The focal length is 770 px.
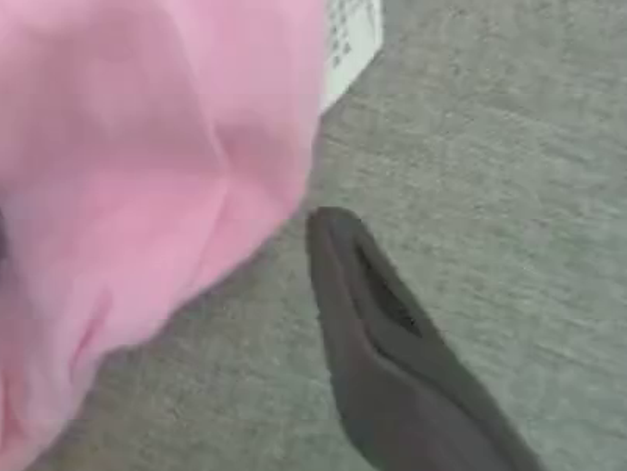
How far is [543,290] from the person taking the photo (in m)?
0.13

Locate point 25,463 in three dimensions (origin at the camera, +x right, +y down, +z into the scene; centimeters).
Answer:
(-4.2, 3.4, 11.3)

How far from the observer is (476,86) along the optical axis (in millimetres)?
136

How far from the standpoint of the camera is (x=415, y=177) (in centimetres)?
13.3

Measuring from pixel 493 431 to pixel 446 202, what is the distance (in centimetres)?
5.8

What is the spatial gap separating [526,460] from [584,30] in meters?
0.09

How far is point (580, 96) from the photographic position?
0.451 ft

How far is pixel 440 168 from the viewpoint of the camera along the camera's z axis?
0.13 m

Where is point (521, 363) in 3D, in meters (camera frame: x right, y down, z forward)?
(0.030, 0.019, 0.132)

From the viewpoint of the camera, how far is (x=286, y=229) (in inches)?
5.08

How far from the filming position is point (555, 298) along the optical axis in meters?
0.13

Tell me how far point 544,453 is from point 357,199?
0.152ft

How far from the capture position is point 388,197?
0.13m

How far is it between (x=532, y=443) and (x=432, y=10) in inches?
2.76

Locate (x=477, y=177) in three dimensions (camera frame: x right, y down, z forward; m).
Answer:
(0.026, -0.010, 0.134)

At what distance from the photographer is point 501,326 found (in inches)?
5.19
